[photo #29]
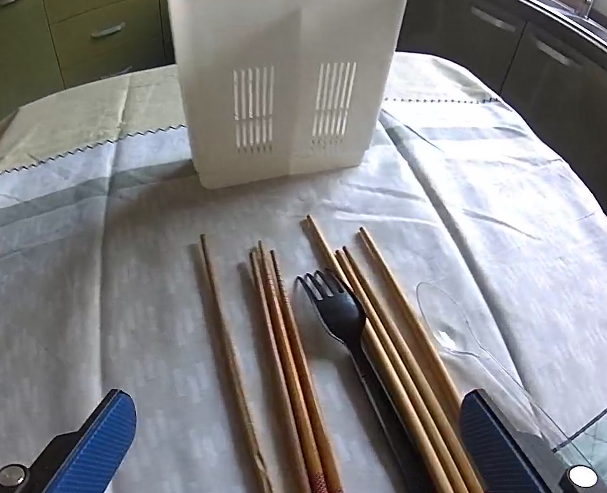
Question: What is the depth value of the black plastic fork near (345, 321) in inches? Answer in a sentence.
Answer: From the lens, the black plastic fork near (345, 321) is about 8.4 in away.

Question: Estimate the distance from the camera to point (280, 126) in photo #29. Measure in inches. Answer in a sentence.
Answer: Measured from the camera, point (280, 126) in photo #29 is 10.1 in away.

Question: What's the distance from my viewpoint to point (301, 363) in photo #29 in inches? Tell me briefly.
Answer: Point (301, 363) in photo #29 sits 8.0 in from the camera.

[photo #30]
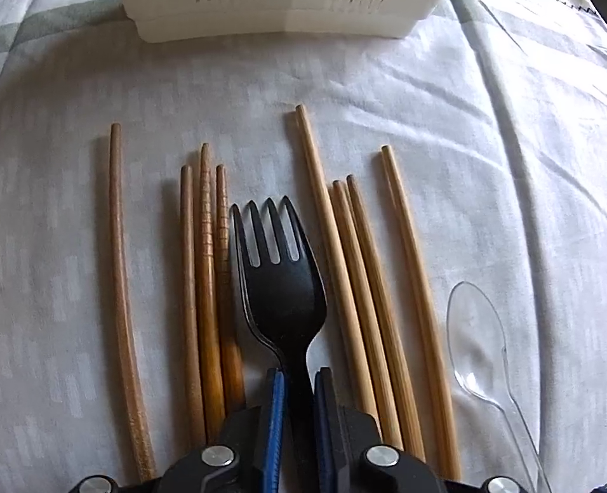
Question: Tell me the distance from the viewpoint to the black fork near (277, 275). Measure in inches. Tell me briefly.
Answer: The black fork near (277, 275) sits 5.1 in from the camera.

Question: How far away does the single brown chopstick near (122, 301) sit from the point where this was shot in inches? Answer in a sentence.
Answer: In camera coordinates, the single brown chopstick near (122, 301) has a depth of 4.8 in.

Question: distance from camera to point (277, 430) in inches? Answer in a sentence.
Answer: Relative to the camera, point (277, 430) sits at a depth of 3.4 in.

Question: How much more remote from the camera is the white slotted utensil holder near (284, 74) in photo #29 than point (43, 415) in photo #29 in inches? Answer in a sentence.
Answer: The camera's distance to the white slotted utensil holder near (284, 74) in photo #29 is greater than its distance to point (43, 415) in photo #29 by 2.1 in.

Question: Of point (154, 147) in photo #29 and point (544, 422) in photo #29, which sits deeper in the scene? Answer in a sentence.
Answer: From the camera's viewpoint, the farther of point (154, 147) in photo #29 and point (544, 422) in photo #29 is point (154, 147) in photo #29.

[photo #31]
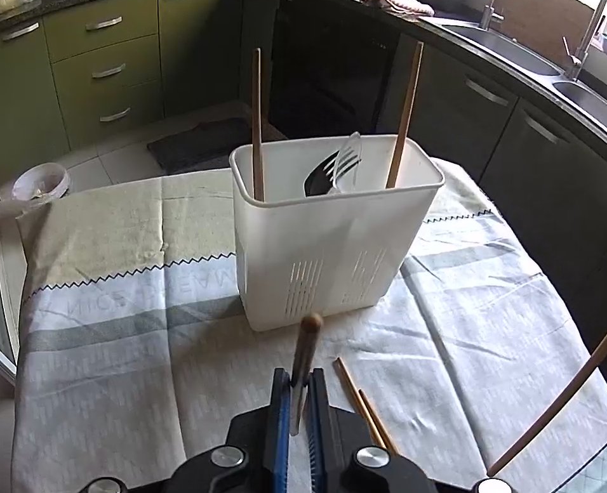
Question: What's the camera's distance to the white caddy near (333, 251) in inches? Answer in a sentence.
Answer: In this image, the depth of the white caddy near (333, 251) is roughly 11.1 in.

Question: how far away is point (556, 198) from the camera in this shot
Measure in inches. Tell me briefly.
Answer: Point (556, 198) is at a depth of 32.1 in.

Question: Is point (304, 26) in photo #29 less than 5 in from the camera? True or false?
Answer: false

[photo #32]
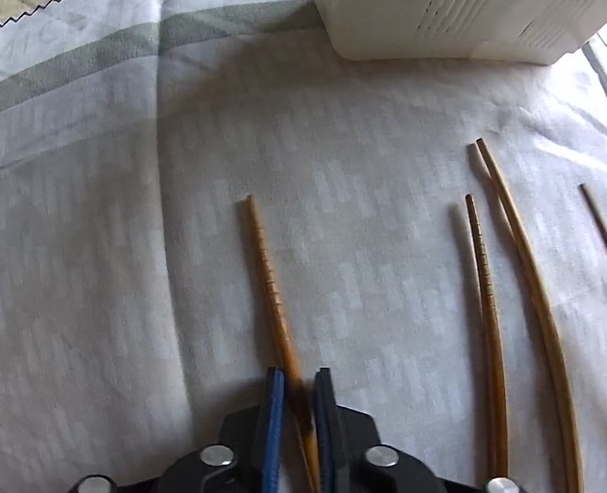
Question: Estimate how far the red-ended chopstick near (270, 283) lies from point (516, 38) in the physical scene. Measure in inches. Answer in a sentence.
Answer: The Euclidean distance from point (516, 38) to the red-ended chopstick near (270, 283) measures 6.1 in.

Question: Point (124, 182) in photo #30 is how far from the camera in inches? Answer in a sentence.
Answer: From the lens, point (124, 182) in photo #30 is about 5.3 in away.

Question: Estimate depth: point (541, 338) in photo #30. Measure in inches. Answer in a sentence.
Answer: From the lens, point (541, 338) in photo #30 is about 5.8 in away.

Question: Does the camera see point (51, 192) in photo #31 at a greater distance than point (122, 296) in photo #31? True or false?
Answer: true

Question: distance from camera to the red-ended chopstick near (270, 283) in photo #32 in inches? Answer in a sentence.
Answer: The depth of the red-ended chopstick near (270, 283) in photo #32 is 5.2 in.

